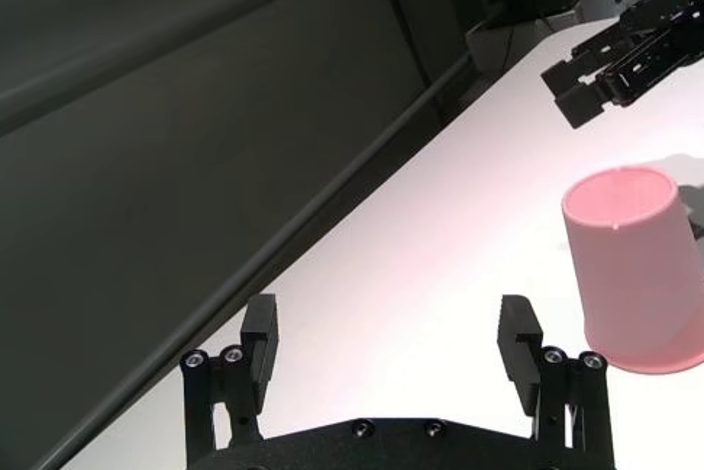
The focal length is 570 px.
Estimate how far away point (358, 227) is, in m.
0.54
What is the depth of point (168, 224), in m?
0.94
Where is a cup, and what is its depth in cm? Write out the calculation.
Position in the image: (655, 321)
Endpoints: (600, 173), (670, 372)
Size in pixels = sqrt((670 - 600)^2 + (372 - 173)^2) = 211 px
Actual size ≈ 9.8 cm
Distance = focal length * actual size / size in pixels = 570 * 9.8 / 211 = 26.5 cm
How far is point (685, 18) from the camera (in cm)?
27.7
